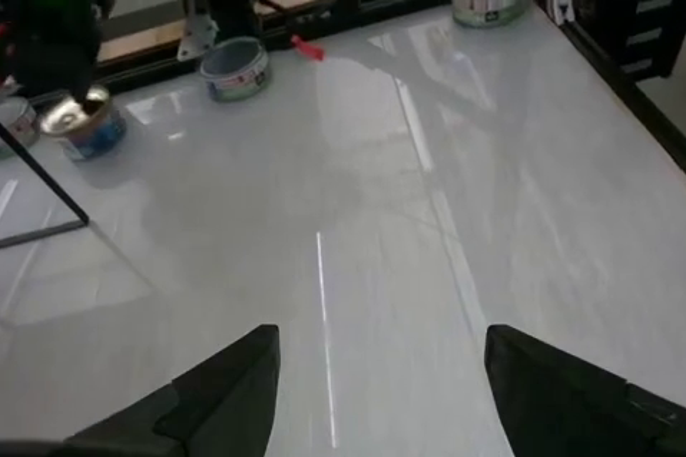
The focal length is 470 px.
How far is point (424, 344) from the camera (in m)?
0.31
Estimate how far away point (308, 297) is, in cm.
35.3
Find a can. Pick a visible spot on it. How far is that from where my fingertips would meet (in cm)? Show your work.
Where the fingertips would meet: at (385, 343), depth ≈ 11.0 cm
Can: at (88, 133), depth ≈ 51.6 cm
Forward = object depth − fingertip depth = 51.6 − 11.0 = 40.6 cm
Right of the fingertips ≈ -29.5 cm
Down from the fingertips ≈ -16.3 cm
Distance = √(forward² + right² + down²) = √(40.6² + (-29.5)² + (-16.3)²) = 52.8 cm
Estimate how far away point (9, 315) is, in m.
0.41
